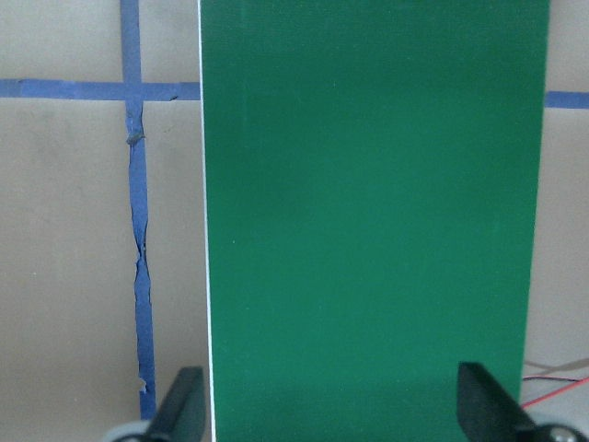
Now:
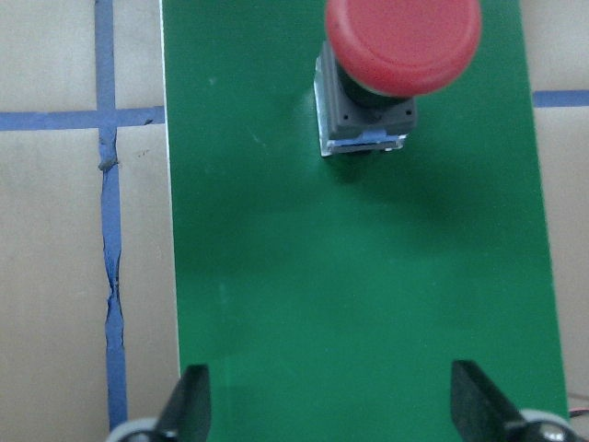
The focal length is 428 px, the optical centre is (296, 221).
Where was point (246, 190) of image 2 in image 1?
[274, 201]
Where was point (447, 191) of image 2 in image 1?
[452, 211]
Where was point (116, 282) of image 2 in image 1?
[144, 247]
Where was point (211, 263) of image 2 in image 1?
[241, 263]
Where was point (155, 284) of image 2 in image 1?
[178, 252]
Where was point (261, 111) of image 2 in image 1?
[293, 128]
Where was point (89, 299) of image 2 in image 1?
[119, 261]
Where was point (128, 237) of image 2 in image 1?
[154, 207]
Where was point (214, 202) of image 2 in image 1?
[246, 210]
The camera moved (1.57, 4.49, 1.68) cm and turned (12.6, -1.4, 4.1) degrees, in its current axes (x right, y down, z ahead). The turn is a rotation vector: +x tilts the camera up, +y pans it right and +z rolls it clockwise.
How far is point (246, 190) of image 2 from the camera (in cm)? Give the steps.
In image 1: (274, 201)
Lens distortion: small
Without the rotation = (274, 201) rotated by (-12.6, 1.4, -4.1) degrees = (286, 297)
Disparity in y = 297 - 190 = 107 px
Pixels from centre = 297 - 221 = 76 px
Depth = (focal length × move down - pixels from centre × move ahead) / disparity = (428 × 4.49 - 76 × 1.68) / 107 = (1921.72 - 127.68) / 107 = 1794.04 / 107 = 16.8 cm
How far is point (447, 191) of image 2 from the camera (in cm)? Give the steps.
In image 1: (452, 211)
Lens distortion: small
Without the rotation = (452, 211) rotated by (-12.6, 1.4, -4.1) degrees = (469, 295)
Disparity in y = 295 - 191 = 104 px
Pixels from centre = 295 - 221 = 74 px
Depth = (focal length × move down - pixels from centre × move ahead) / disparity = (428 × 4.49 - 74 × 1.68) / 104 = (1921.72 - 124.32) / 104 = 1797.4 / 104 = 17.3 cm
